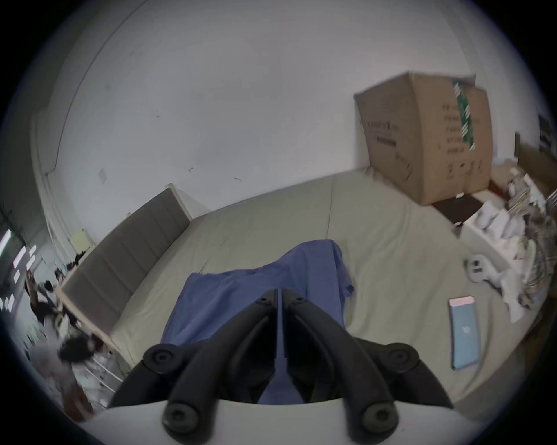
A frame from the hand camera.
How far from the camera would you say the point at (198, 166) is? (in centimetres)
It's roughly 110.4 cm from the lens.
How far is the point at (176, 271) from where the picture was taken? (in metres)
Maybe 0.689 m.
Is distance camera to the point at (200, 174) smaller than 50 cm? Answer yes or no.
no
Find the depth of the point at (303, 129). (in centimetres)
I'd estimate 91.7 cm.
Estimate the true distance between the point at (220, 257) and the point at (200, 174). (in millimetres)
Roughly 789 mm in a straight line.
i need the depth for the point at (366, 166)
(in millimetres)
I'd estimate 969 mm.
